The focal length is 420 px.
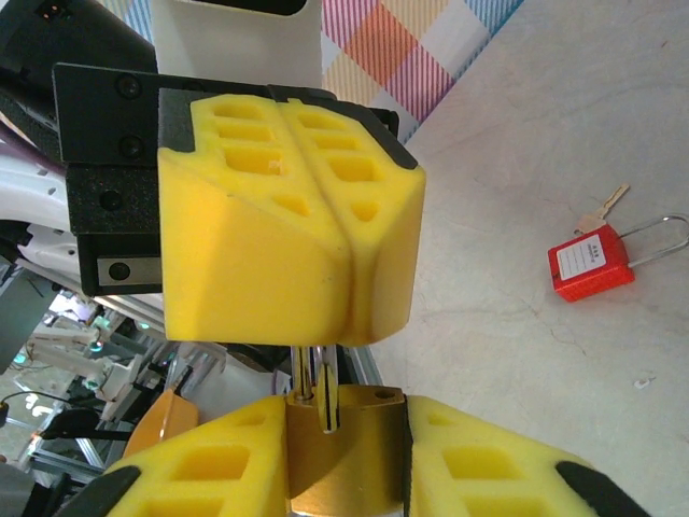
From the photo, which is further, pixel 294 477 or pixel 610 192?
pixel 610 192

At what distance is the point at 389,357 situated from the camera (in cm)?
43.2

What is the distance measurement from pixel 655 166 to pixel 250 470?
35.9 cm

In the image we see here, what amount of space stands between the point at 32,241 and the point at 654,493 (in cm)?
48.4

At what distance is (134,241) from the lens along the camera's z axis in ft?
0.419

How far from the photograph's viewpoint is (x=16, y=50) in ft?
0.503

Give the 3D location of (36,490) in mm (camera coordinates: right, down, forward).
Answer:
(-1666, 1266, 2305)

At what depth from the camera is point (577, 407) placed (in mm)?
261

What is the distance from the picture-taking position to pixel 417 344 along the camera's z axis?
1.342 ft

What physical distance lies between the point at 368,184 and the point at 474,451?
0.159ft

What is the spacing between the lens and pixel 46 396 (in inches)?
116.49

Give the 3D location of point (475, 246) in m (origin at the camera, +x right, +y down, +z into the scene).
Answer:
(0.134, -0.014, 0.418)

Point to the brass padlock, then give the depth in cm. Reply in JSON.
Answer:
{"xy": [345, 463], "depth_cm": 8.2}

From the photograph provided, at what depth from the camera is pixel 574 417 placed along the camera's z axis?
0.849 ft

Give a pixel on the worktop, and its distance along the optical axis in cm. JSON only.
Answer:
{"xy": [538, 139], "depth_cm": 42.5}

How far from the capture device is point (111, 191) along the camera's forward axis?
0.377 ft

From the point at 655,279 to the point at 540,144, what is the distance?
199 millimetres

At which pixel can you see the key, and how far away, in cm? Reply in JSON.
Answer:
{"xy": [591, 222], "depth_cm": 32.4}

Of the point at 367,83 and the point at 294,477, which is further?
the point at 367,83

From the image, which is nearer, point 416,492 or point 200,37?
point 416,492
